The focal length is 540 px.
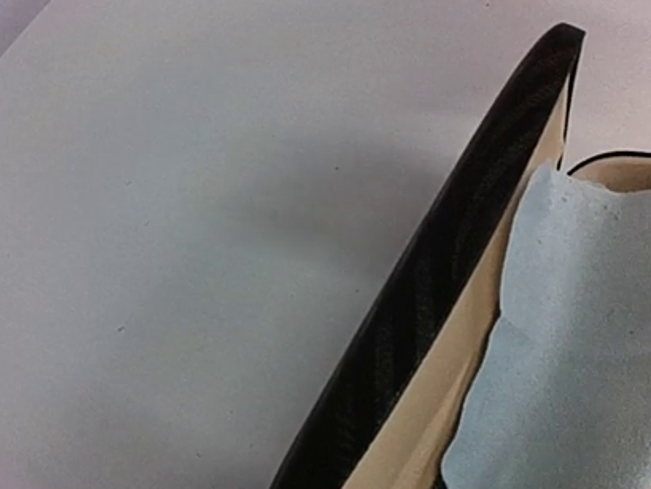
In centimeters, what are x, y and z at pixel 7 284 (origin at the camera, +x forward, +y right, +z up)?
(24.1, -16.0, -2.1)

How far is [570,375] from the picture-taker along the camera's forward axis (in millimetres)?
126

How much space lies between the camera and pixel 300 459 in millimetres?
78

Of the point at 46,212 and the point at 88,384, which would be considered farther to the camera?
the point at 46,212

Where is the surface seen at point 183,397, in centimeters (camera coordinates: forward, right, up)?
(18.4, -5.0, -5.5)

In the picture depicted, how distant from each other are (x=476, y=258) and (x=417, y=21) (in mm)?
200

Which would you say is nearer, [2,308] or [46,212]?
[2,308]

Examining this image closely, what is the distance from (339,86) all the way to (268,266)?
0.313 feet

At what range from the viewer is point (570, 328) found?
13.1cm

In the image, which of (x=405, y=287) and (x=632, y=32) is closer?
(x=405, y=287)

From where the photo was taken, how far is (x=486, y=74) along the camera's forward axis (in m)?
0.225

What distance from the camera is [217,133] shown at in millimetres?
251

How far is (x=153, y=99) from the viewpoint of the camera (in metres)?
0.281

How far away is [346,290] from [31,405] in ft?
0.465

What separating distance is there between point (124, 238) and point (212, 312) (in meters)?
0.065

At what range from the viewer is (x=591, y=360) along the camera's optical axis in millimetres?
125

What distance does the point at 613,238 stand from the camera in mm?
134
